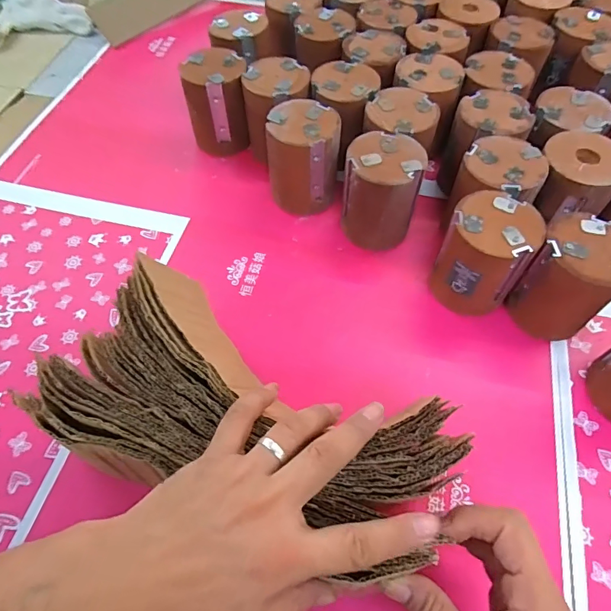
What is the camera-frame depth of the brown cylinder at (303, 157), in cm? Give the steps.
Edge pixels: (303, 99), (303, 216)
Real span across the view ≈ 13.6 cm
Span in pixels = 216 − 99 = 117 px
Focal length ≈ 430 px
Distance = focal length × real span / span in pixels = 430 × 13.6 / 117 = 50.0 cm
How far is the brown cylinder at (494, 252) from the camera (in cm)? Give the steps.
Edge pixels: (509, 195), (458, 313)
Real span across the view ≈ 12.7 cm
Span in pixels = √((509 − 458)² + (313 − 195)²) = 129 px
Distance = focal length × real span / span in pixels = 430 × 12.7 / 129 = 42.3 cm
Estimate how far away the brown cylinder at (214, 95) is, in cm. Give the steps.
Edge pixels: (211, 46), (216, 156)
Real span across the view ≈ 14.0 cm
Span in pixels = √((216 − 211)² + (156 − 46)²) = 110 px
Distance = focal length × real span / span in pixels = 430 × 14.0 / 110 = 54.7 cm
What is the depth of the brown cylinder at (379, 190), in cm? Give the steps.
Edge pixels: (383, 132), (383, 250)
Real span across the view ≈ 13.0 cm
Span in pixels = 250 − 132 = 118 px
Distance = focal length × real span / span in pixels = 430 × 13.0 / 118 = 47.4 cm
